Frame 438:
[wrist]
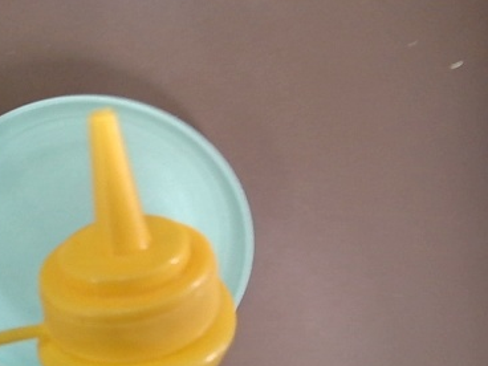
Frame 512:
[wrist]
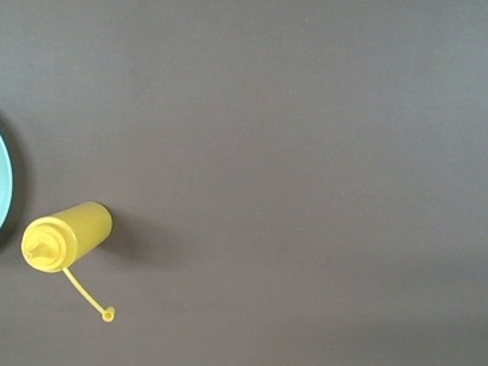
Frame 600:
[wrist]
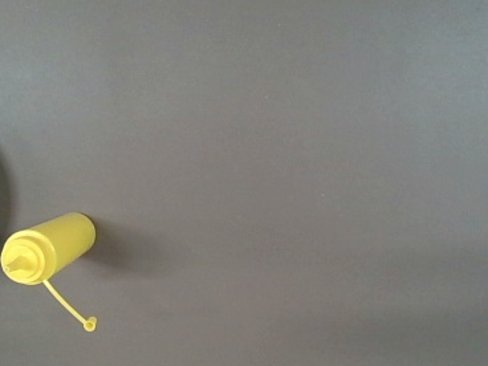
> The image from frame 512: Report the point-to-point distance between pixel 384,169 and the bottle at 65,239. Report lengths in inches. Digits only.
13.2
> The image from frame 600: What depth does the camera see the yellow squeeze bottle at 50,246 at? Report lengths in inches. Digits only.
16.5
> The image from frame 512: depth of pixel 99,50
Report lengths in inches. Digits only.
21.3
